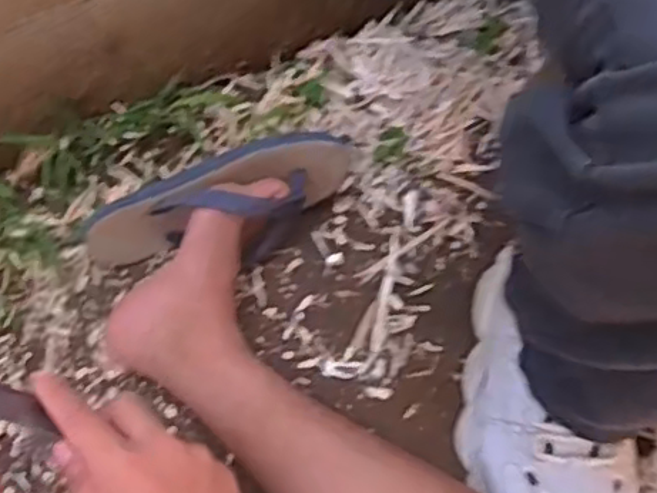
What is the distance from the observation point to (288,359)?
2.315 feet

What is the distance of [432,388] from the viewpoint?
0.69 meters

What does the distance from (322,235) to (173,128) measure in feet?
0.63

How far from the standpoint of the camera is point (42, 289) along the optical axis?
2.474ft

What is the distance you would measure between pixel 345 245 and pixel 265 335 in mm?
117

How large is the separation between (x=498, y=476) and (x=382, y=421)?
0.11 meters

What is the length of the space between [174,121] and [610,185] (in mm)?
568

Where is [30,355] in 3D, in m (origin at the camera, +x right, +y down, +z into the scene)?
(-0.284, 0.105, 0.722)

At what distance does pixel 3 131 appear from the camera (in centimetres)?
71.7

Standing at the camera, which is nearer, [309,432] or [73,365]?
[309,432]

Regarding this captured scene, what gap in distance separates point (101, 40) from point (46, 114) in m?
0.09

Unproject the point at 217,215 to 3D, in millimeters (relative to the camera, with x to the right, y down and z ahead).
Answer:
(-97, -26, 679)

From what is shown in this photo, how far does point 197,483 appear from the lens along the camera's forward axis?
404 millimetres

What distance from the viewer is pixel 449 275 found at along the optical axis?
74.9 cm

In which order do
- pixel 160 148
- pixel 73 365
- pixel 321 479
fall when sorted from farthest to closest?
pixel 160 148 > pixel 73 365 > pixel 321 479

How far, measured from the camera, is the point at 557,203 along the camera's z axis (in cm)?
33.8

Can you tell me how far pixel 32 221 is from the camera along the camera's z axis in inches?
29.11

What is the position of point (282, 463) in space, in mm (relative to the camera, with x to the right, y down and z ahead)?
(-35, 156, 573)

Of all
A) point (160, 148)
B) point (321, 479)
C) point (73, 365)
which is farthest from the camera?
point (160, 148)

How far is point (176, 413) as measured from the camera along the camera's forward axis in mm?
679

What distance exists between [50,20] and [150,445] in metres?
0.40

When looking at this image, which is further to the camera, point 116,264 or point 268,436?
point 116,264
